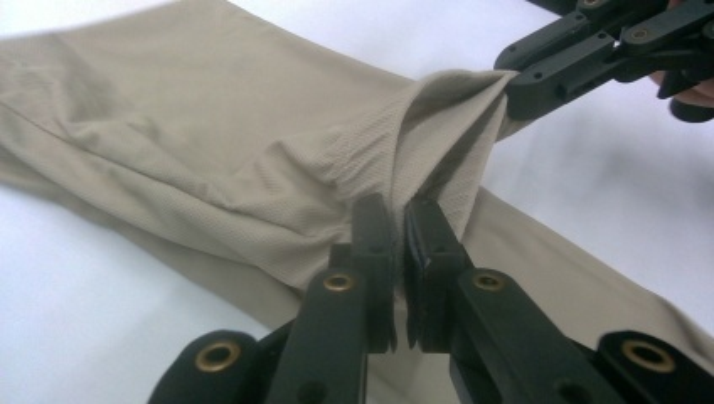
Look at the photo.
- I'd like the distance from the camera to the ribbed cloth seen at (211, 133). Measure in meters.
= 0.203
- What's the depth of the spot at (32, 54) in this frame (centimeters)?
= 20.8
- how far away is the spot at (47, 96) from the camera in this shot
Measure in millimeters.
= 185
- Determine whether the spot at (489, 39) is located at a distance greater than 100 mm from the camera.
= yes
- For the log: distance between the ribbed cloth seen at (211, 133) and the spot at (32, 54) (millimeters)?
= 114
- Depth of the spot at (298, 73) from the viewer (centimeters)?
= 25.0
